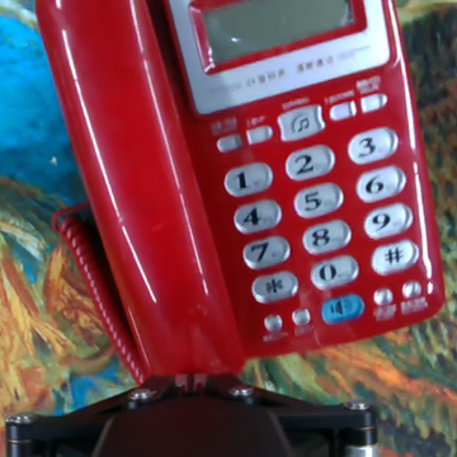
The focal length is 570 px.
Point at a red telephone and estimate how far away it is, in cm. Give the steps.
Location: (239, 107)
Opposite edges: (89, 196), (419, 129)
Apparent size = √((419 - 89)² + (196 - 129)²) = 337 px
Real size ≈ 15.9 cm
Depth = focal length × real size / apparent size = 570 × 15.9 / 337 = 26.9 cm
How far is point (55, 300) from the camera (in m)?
0.328
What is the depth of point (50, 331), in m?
0.328
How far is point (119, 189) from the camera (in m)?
0.253
